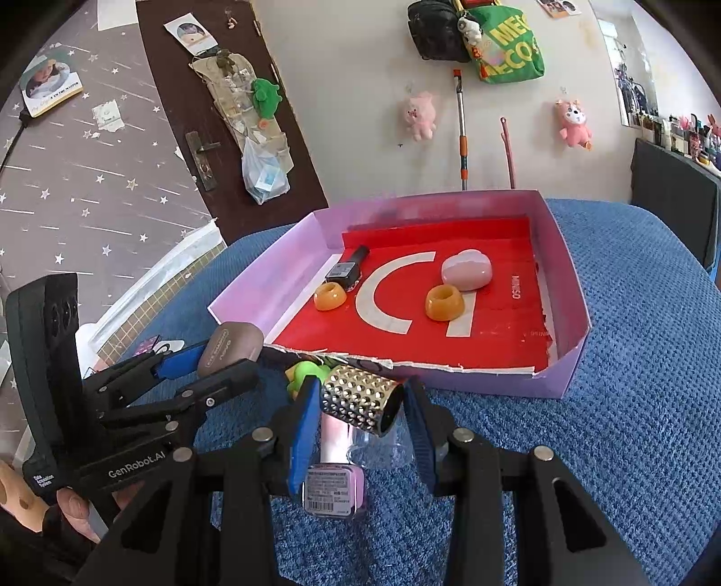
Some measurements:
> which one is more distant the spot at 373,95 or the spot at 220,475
the spot at 373,95
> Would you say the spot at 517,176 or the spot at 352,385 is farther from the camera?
the spot at 517,176
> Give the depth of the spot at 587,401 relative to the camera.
approx. 13.5 cm
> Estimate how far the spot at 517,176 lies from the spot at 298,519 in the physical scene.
approx. 147.0 cm
